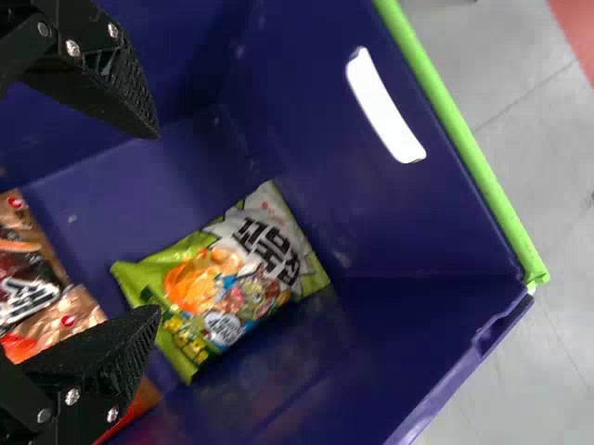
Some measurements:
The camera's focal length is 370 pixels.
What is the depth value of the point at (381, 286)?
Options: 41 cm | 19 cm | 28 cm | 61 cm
41 cm
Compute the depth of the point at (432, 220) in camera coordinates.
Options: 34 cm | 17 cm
34 cm
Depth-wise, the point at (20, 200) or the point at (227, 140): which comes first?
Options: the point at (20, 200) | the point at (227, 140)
the point at (20, 200)
